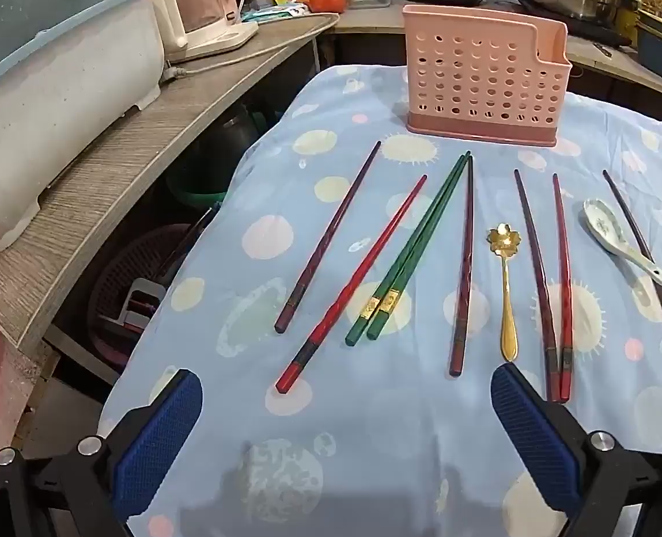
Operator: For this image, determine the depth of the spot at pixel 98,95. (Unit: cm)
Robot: 32 centimetres
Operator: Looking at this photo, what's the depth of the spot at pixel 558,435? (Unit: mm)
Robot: 67 millimetres
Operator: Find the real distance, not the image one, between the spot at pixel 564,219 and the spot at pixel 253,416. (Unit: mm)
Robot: 301 millimetres
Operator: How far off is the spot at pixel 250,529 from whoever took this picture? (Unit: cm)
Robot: 16 centimetres
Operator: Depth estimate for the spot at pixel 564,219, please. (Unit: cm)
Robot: 27 centimetres
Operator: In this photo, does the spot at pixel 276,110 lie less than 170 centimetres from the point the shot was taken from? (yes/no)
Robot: yes
